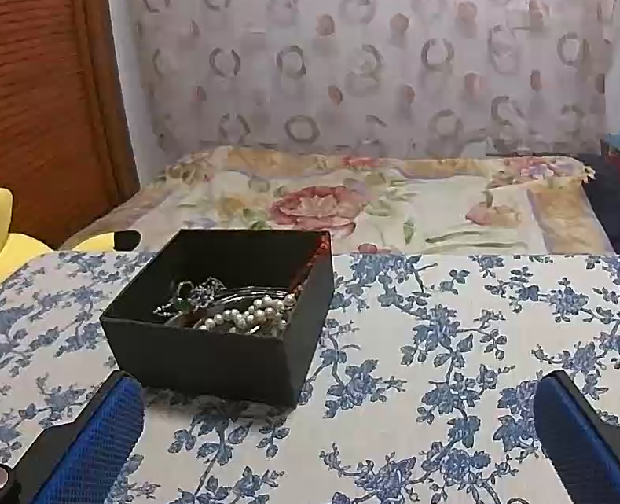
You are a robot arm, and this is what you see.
Looking through the camera, the black open box near (216, 354) is about 27.7cm away.
A string stretched from pixel (340, 24) to the black open box near (216, 354) would measure 198.9cm.
The distance between the lens and the blue-flowered cloth near (420, 499) is 21.7cm.
From the viewpoint, pixel (72, 76) is farther than pixel (558, 418) by approximately 110.9cm.
The z-distance from the camera to pixel (211, 116) is 227.2cm.
Between pixel (49, 491) and pixel (265, 97), the one closer to the camera is pixel (49, 491).
